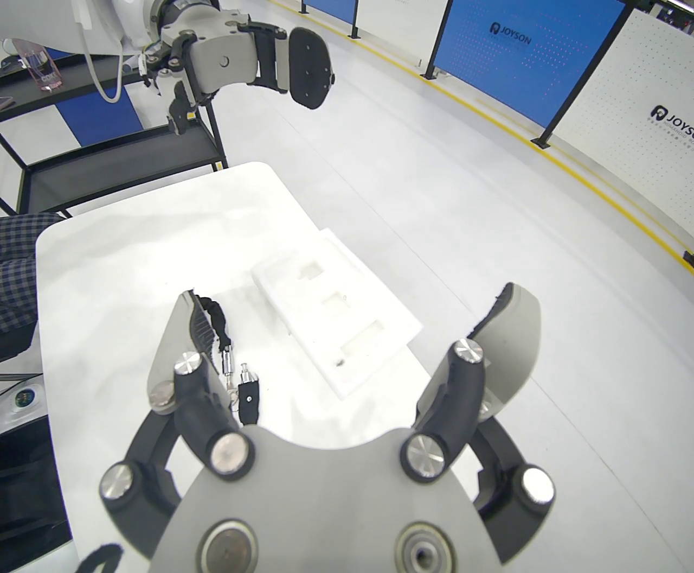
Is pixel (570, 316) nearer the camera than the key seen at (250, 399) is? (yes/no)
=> no
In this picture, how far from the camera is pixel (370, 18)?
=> 10.2ft.
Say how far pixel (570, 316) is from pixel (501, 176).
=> Around 3.9ft.
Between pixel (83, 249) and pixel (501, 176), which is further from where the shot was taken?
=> Pixel (501, 176).
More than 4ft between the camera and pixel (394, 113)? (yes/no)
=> yes
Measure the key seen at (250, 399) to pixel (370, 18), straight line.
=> About 14.6ft, straight-line.
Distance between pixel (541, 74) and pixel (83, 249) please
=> They're about 10.4ft apart.
